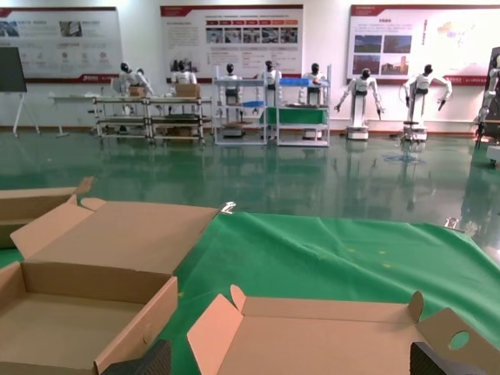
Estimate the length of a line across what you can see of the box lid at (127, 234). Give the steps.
True span ≈ 27.3 cm
Endpoints: (24, 226), (197, 241)
Span in pixels = sqrt((197 - 24)^2 + (241 - 226)^2) = 174 px
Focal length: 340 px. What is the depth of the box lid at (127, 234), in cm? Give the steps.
Distance from the camera = focal length * true span / span in pixels = 340 * 27.3 / 174 = 53.3 cm
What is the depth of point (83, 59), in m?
6.157
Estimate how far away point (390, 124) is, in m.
6.012
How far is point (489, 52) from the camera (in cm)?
543.2
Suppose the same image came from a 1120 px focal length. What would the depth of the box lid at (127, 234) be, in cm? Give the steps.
Distance from the camera = focal length * true span / span in pixels = 1120 * 27.3 / 174 = 175.7 cm
